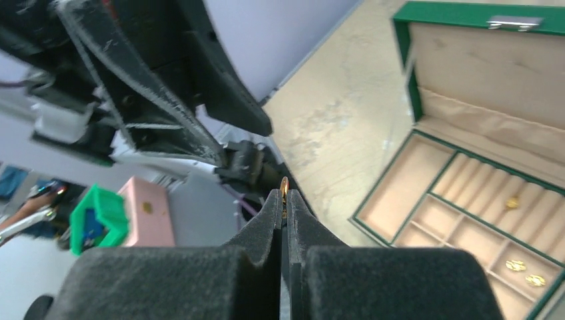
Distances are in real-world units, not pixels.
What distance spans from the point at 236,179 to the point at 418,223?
0.294m

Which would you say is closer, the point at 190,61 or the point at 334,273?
the point at 334,273

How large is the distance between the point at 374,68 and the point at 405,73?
0.786 ft

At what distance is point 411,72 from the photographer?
0.350 meters

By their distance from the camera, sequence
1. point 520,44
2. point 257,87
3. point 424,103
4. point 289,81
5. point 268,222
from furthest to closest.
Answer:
point 257,87
point 289,81
point 424,103
point 520,44
point 268,222

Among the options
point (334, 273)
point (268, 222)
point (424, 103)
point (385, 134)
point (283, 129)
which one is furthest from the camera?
point (283, 129)

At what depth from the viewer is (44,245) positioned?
1760 millimetres

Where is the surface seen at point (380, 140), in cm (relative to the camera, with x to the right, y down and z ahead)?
(16.3, -4.3, 50.8)

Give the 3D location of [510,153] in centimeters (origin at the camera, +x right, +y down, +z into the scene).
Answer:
(25.6, -1.3, 32.9)

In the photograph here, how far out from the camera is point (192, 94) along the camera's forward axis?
22.8cm

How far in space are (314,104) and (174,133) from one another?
0.487m

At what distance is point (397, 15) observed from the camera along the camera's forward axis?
0.974 ft

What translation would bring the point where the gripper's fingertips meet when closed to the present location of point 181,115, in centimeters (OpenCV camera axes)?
(-6.2, -4.4, 2.3)

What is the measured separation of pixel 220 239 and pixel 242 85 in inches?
20.88

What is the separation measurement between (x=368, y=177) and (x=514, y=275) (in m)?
0.239

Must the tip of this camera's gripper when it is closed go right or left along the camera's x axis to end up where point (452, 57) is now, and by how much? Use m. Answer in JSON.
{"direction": "right", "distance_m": 0.175}

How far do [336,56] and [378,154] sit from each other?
0.906ft

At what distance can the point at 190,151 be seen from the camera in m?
0.190

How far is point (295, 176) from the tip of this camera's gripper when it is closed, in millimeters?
453

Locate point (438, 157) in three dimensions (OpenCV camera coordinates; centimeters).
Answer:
(20.7, -1.0, 39.5)

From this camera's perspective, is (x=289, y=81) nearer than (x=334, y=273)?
No

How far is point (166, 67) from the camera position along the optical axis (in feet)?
0.685

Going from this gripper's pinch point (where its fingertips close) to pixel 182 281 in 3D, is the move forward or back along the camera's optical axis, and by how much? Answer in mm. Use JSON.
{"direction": "back", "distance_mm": 118}

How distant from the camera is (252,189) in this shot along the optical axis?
1.722ft

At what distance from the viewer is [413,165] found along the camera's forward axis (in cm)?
41.4

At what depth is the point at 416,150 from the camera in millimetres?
418

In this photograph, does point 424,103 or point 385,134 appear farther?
point 385,134
